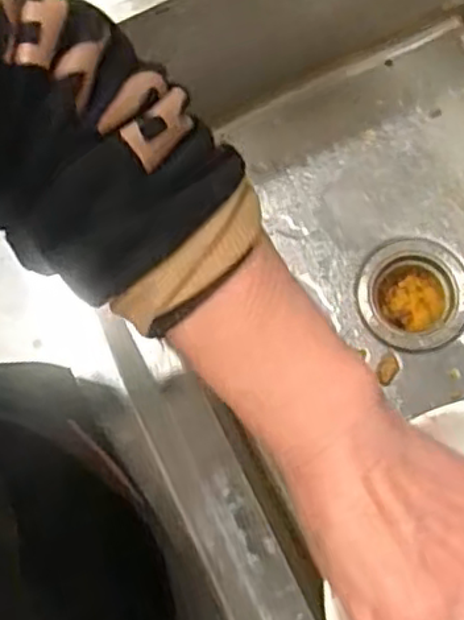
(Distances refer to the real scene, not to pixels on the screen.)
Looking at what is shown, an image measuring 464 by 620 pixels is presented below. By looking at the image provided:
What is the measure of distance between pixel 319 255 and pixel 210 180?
0.466m

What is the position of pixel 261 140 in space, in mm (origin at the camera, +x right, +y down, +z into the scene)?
(31, -179, 774)

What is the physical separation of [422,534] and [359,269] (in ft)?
1.474

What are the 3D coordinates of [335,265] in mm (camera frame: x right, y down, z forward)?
(103, -46, 749)

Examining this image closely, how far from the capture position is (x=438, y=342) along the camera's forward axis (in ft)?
2.384

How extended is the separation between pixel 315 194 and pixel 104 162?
20.11 inches

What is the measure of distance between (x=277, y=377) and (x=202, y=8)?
0.369 m

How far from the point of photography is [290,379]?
0.315 meters

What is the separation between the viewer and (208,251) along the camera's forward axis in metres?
0.294

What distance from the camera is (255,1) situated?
59.9cm

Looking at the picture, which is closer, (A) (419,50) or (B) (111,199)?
(B) (111,199)

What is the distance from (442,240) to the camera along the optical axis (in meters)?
0.744

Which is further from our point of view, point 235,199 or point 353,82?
point 353,82

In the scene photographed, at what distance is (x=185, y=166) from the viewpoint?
11.45 inches

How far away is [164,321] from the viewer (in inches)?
12.24

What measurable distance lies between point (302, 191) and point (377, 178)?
7.9 centimetres

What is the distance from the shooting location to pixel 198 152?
0.297 metres

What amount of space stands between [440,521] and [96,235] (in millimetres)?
183

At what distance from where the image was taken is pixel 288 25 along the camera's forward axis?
0.660 m

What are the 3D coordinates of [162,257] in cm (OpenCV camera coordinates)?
(-2.6, -2.1, 29.4)

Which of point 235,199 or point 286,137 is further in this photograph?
point 286,137
